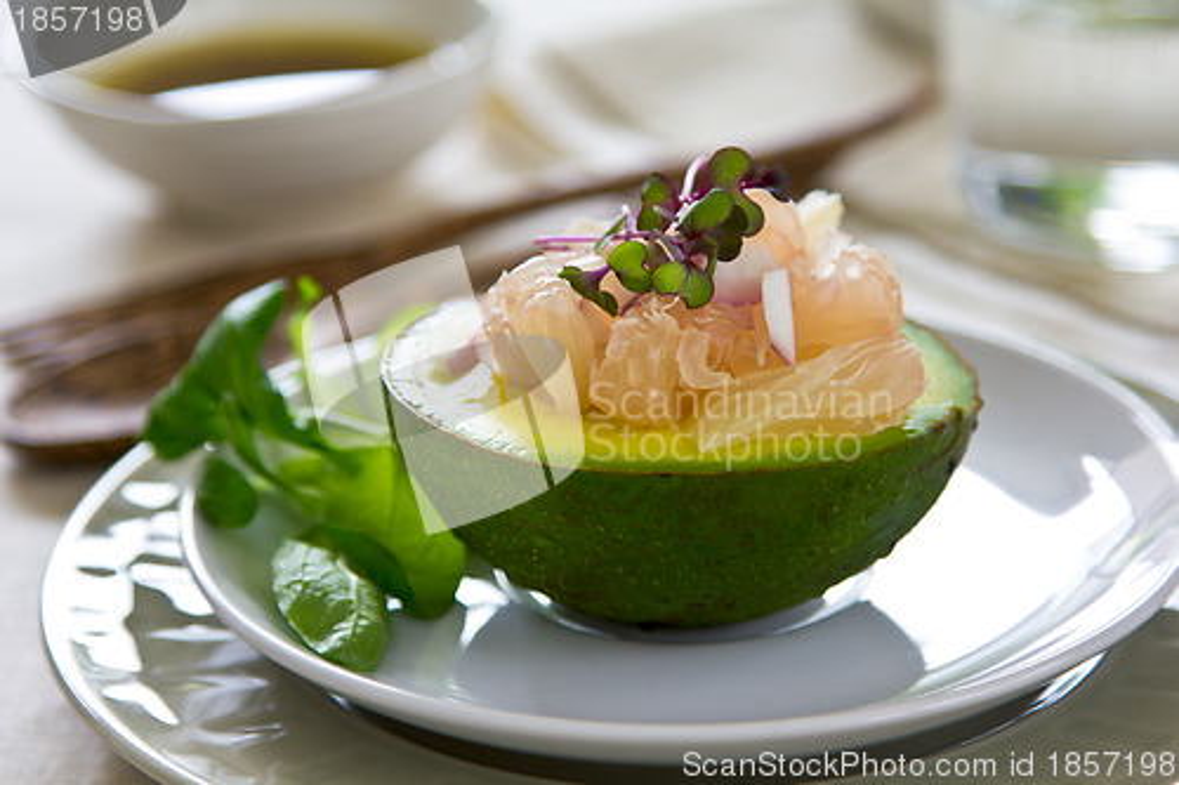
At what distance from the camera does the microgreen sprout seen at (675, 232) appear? approx. 39.9 cm
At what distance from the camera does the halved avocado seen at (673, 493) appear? approx. 38.0 cm
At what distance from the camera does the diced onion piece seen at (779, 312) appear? approx. 38.7 cm
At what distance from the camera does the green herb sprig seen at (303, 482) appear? approx. 43.6 cm
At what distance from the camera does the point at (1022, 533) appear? approx. 42.4 cm
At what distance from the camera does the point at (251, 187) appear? approx. 65.4 cm
